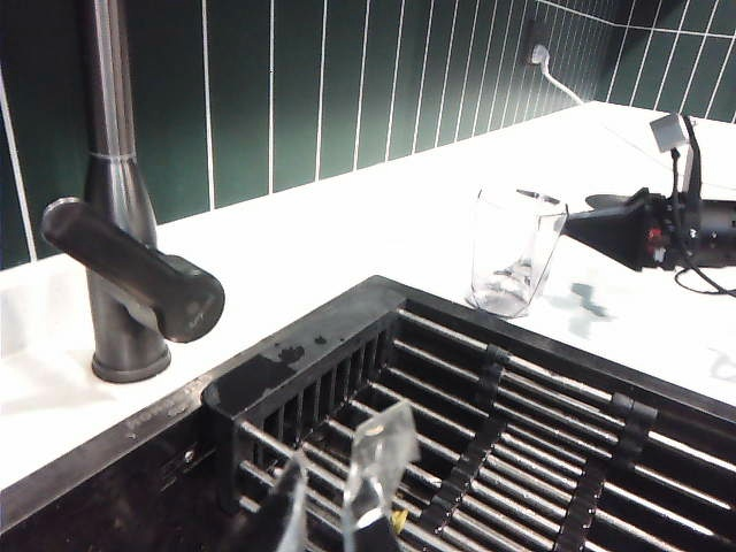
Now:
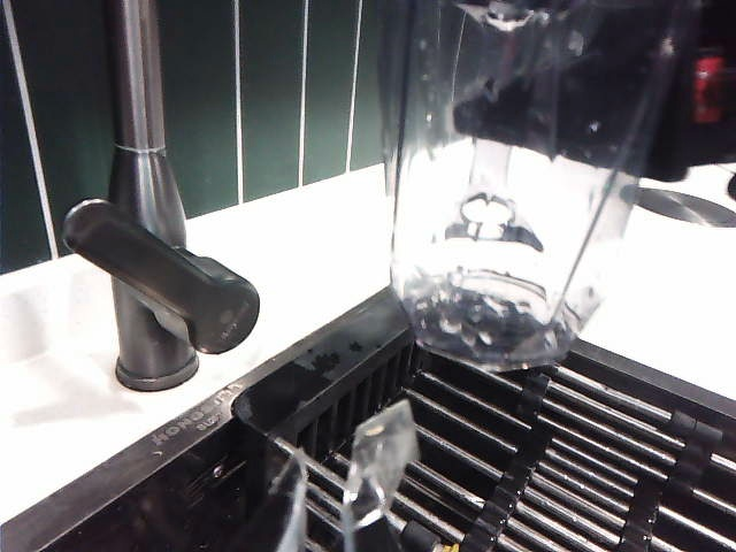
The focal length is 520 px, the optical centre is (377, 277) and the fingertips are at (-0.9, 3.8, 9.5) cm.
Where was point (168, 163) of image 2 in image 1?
[138, 169]
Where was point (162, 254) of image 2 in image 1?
[133, 250]
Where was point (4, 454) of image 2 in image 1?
out of view
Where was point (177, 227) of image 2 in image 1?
[147, 226]
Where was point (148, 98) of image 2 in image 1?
[120, 109]
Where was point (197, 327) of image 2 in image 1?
[165, 317]
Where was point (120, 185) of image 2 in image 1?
[94, 189]
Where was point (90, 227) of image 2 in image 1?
[66, 223]
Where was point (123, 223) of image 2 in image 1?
[97, 220]
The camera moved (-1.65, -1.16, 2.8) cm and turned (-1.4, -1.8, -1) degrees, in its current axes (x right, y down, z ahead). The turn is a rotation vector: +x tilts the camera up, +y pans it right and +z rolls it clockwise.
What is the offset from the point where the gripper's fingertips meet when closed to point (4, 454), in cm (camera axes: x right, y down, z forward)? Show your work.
Match in image 1: out of view, so can't triangulate
Estimated depth ≈ 26.2 cm
Right of the camera = (x - centre x) * depth / focal length = (4 - 377) * 26.2 / 520 = -18.8 cm
Down from the camera = (y - centre y) * depth / focal length = (454 - 277) * 26.2 / 520 = 8.9 cm
Offset = (right, down, depth) - fingertips = (-18.8, 8.9, 26.2) - (-0.9, 3.8, 9.5) = (-17.9, 5.1, 16.7) cm
Is that point where the fingertips would close? no
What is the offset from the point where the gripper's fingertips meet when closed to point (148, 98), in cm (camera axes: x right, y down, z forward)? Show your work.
Match in image 1: (120, 109)
Lens distortion: small
Without the rotation = (120, 109) rotated by (1.4, 1.8, 1) degrees = (141, 93)
Shift in x = 141 - 148 = -7 px, too small to triangulate
Estimated depth ≈ 25.2 cm
Right of the camera = (x - centre x) * depth / focal length = (148 - 377) * 25.2 / 520 = -11.1 cm
Down from the camera = (y - centre y) * depth / focal length = (98 - 277) * 25.2 / 520 = -8.7 cm
Offset = (right, down, depth) - fingertips = (-11.1, -8.7, 25.2) - (-0.9, 3.8, 9.5) = (-10.2, -12.5, 15.7) cm
Is that point where the fingertips would close? no
